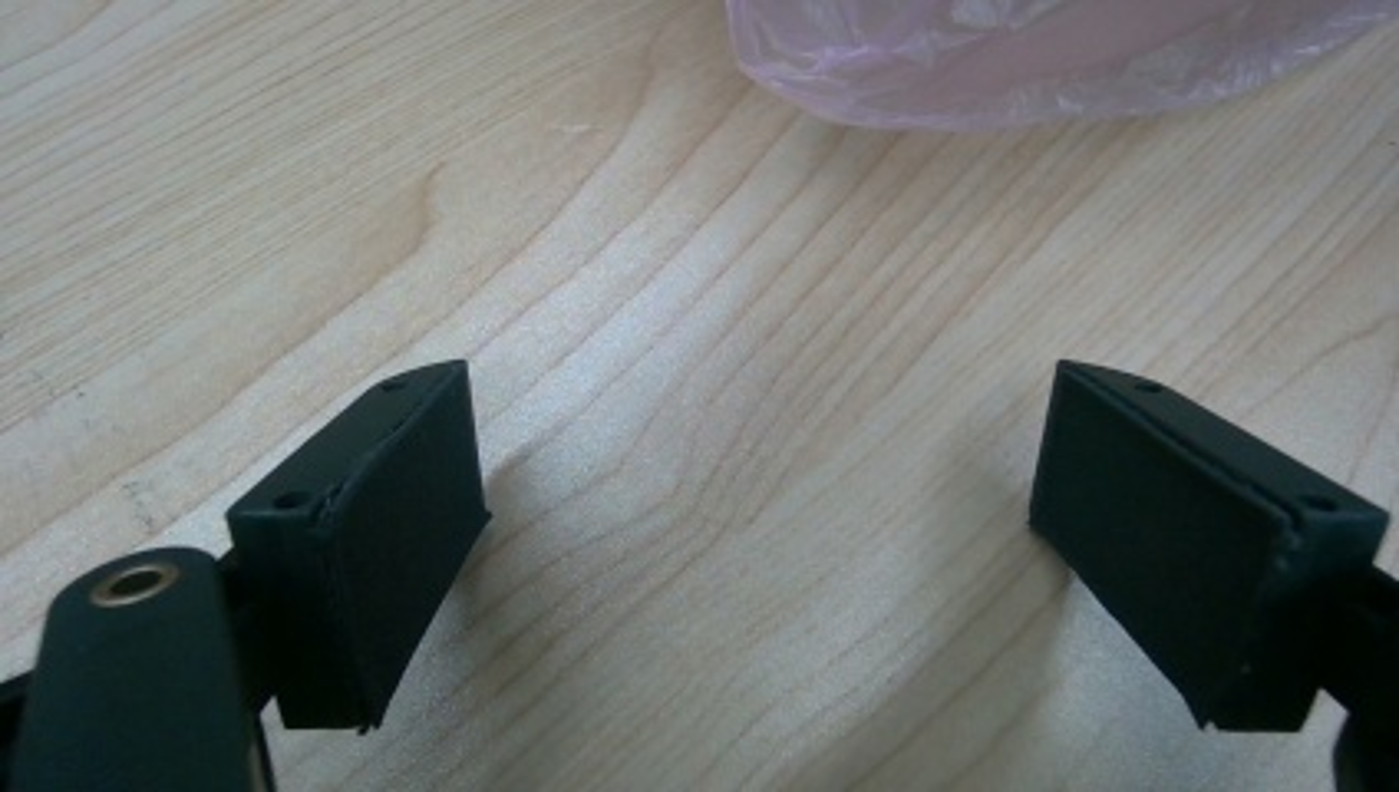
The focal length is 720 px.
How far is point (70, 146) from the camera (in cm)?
13.2
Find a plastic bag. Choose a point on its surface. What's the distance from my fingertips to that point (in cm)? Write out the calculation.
Where the fingertips would meet: at (760, 444), depth ≈ 11.4 cm
Plastic bag: at (895, 64), depth ≈ 13.9 cm
Ahead = object depth − fingertip depth = 13.9 − 11.4 = 2.5 cm
Right of the fingertips ≈ 2.9 cm
Down from the fingertips ≈ -7.2 cm
Straight-line distance = √(ahead² + right² + down²) = √(2.5² + 2.9² + (-7.2)²) = 8.2 cm
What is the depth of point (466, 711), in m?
0.091
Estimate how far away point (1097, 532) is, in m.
0.079
